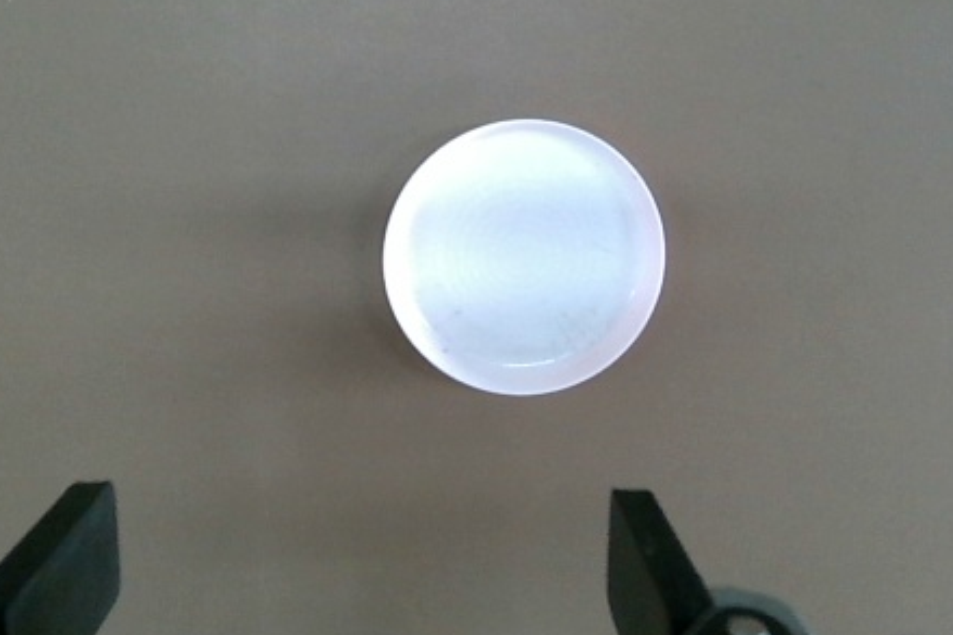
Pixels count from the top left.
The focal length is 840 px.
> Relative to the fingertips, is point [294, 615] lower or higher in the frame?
lower
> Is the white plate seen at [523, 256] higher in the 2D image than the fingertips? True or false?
true
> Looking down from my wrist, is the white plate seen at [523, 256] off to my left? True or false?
false
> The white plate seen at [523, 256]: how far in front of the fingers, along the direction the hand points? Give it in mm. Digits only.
399
